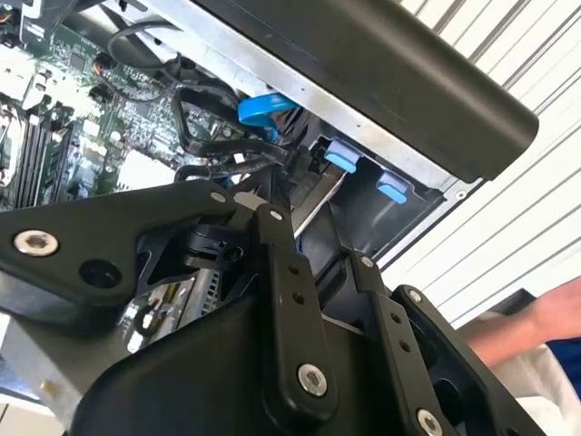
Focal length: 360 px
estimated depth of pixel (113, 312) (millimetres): 65
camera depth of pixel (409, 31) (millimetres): 135
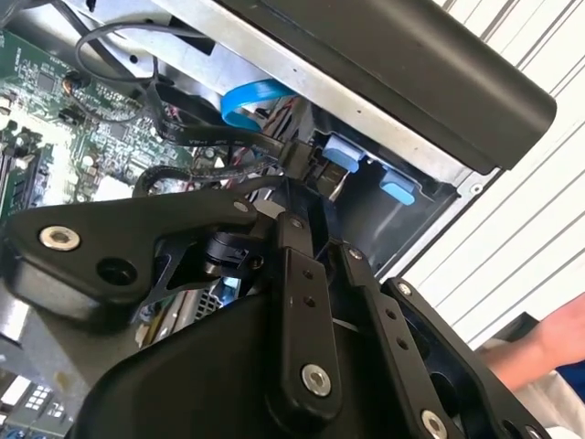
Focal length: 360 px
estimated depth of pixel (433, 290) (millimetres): 404
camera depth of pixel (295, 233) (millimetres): 121
